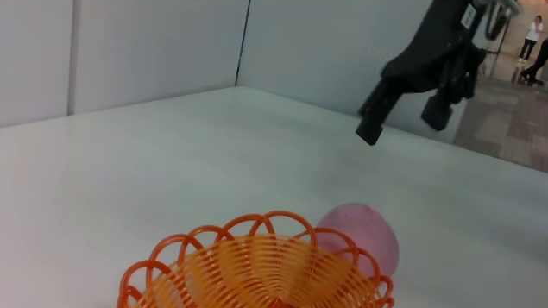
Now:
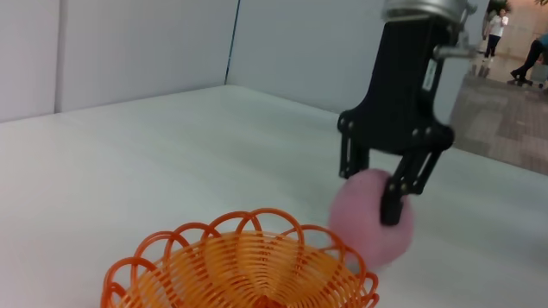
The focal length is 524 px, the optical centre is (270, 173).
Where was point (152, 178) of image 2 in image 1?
[164, 180]
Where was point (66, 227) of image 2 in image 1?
[81, 229]
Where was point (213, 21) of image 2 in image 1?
[224, 22]
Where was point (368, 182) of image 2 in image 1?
moved
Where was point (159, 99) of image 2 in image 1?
[170, 101]
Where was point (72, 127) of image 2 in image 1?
[85, 129]
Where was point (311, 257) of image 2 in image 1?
[324, 260]
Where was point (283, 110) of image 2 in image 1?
[293, 112]
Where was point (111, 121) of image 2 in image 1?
[123, 123]
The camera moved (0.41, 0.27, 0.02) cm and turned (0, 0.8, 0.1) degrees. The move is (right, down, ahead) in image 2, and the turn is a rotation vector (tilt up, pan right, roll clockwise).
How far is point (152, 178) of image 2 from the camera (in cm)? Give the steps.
In image 1: (164, 180)
Lens distortion: small
With the camera's turn undone = (164, 180) rotated by (0, -0.8, -0.1) degrees = (156, 180)
Parallax in x = 156 - 152 = 4 px, too small to triangulate
Estimated depth ≈ 49.4 cm
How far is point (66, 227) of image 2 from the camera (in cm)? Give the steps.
In image 1: (81, 229)
Lens distortion: small
With the camera's turn undone = (81, 229) rotated by (0, -0.8, -0.1) degrees = (73, 230)
Parallax in x = 73 - 66 = 7 px, too small to triangulate
Estimated depth ≈ 38.6 cm
